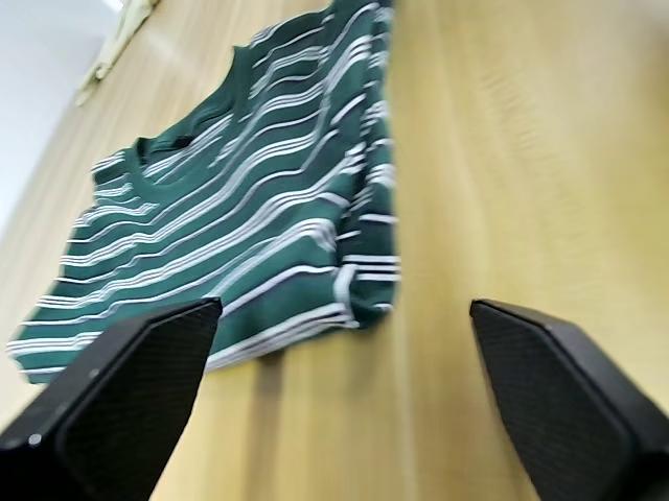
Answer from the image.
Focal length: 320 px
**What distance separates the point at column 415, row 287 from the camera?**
Around 11.7 centimeters.

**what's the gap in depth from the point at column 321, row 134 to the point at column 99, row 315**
Around 4.1 centimeters.

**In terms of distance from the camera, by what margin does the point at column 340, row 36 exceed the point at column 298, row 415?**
Around 6.8 centimeters.

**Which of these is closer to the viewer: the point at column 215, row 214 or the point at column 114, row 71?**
The point at column 215, row 214.

